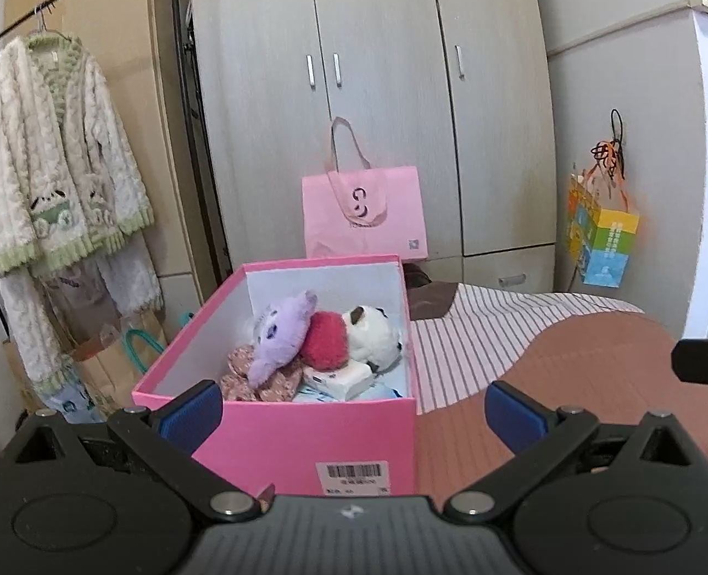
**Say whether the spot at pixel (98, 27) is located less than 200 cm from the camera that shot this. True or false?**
True.

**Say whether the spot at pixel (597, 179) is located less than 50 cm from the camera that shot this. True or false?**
False.

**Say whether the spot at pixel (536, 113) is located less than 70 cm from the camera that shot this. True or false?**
False.

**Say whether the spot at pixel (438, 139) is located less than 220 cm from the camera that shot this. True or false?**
True.

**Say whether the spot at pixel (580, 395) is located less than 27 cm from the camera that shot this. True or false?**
False.

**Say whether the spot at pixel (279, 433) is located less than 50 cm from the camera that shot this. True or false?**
True.

